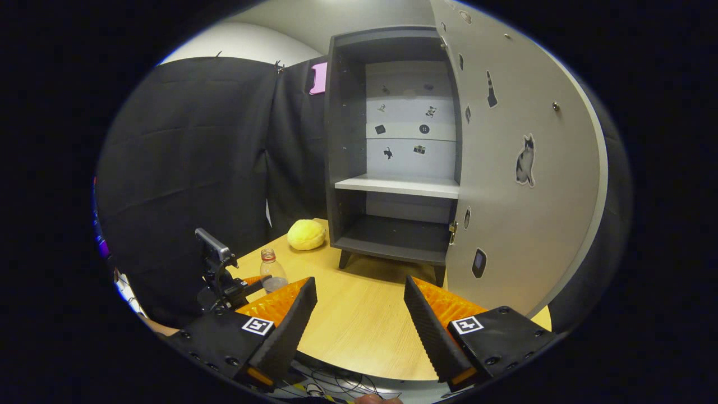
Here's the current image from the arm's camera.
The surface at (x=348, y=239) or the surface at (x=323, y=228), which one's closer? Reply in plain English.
The surface at (x=348, y=239) is nearer the lens.
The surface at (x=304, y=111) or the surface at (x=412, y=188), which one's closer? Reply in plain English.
The surface at (x=412, y=188) is nearer the lens.
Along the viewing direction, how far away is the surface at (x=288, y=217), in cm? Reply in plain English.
87.6 centimeters, roughly.
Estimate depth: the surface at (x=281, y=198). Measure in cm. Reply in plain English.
Looks like 87.0 centimeters.
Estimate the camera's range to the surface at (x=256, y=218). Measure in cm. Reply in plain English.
It's roughly 87.9 centimeters from the lens.
